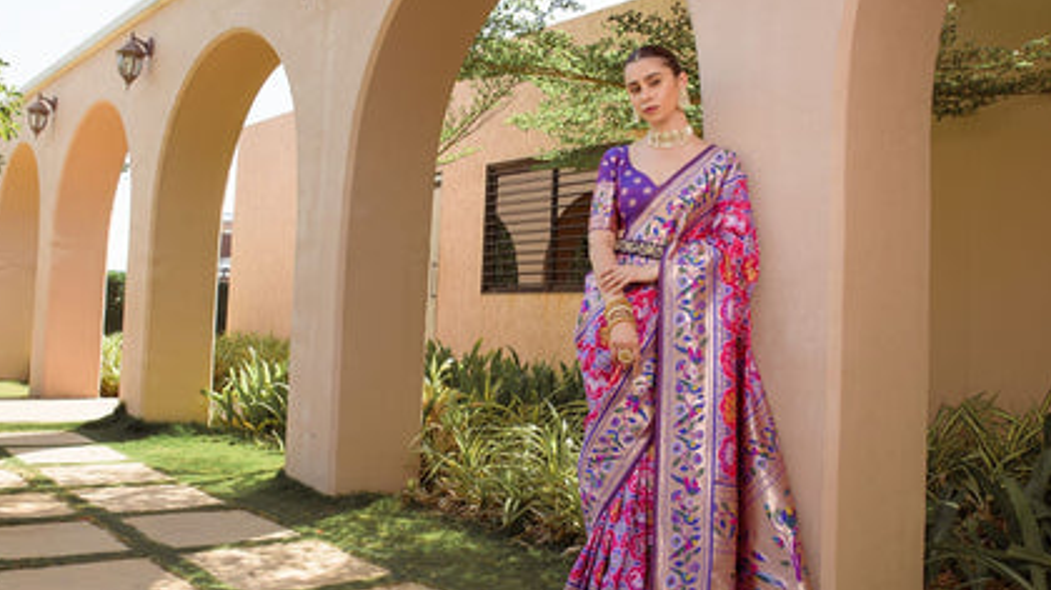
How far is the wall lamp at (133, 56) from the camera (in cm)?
642.6
